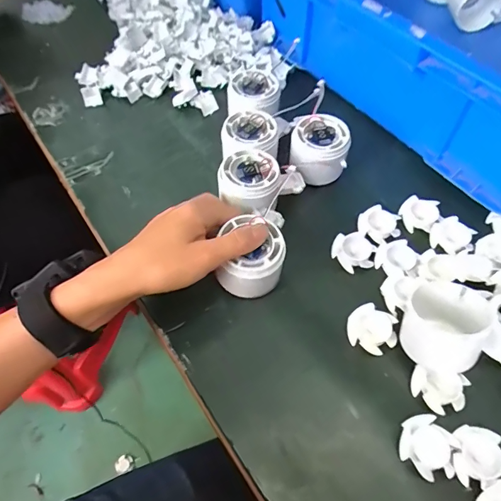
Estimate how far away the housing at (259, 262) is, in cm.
34.4
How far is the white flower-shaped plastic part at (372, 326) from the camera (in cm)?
33.8
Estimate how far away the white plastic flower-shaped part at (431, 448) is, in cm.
28.8
